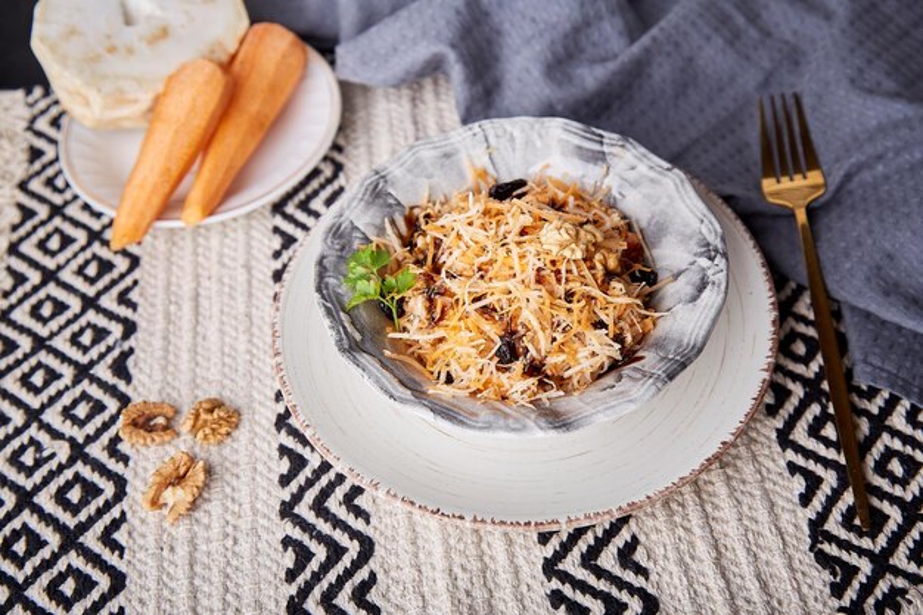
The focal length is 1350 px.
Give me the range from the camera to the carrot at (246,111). 58.5 centimeters.
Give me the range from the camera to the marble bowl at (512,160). 51.7 centimeters.
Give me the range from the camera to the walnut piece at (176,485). 49.5 centimeters.
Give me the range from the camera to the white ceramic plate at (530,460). 47.4 centimeters.
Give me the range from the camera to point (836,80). 56.8 centimeters.
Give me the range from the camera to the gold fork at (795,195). 53.9 centimeters.
